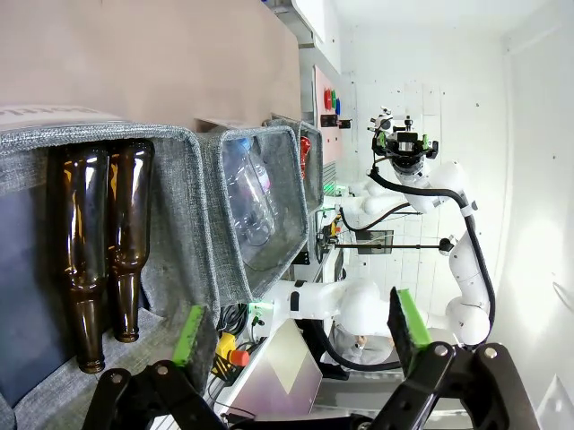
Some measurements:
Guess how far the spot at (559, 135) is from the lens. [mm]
roughly 1769 mm

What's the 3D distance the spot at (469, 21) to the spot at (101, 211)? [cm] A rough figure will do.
roughly 327 cm

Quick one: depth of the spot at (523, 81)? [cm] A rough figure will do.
roughly 221 cm

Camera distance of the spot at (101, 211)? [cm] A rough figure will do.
roughly 23 cm

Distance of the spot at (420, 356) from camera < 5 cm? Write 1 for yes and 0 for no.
0

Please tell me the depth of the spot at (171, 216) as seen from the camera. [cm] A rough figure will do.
roughly 33 cm

